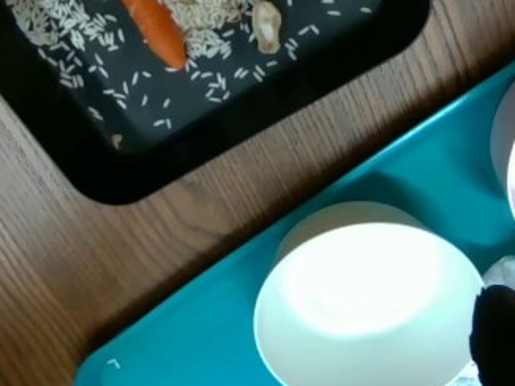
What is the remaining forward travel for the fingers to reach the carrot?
16.8 cm
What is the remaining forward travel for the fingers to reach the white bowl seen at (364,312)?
15.7 cm
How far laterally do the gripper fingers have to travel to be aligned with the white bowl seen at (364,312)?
Right: 8.1 cm
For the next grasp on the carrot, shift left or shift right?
Left
